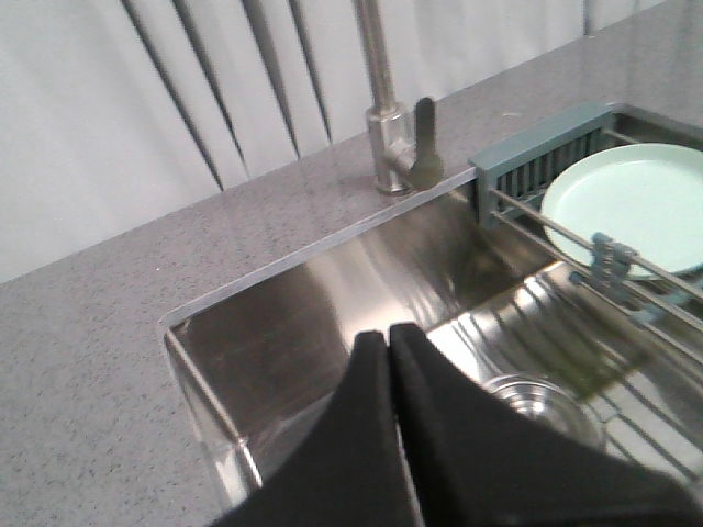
Which is closest to the camera between the surface at x=179, y=191 and the surface at x=345, y=479?

surface at x=345, y=479

Compare the depth of the surface at x=287, y=383 and the surface at x=196, y=387. Which is farther?

surface at x=287, y=383

Which one is more in the foreground, the surface at x=264, y=46 or the surface at x=149, y=396?

surface at x=149, y=396

Say the depth of the surface at x=369, y=296. Report lengths in millimetres. Number only.

600

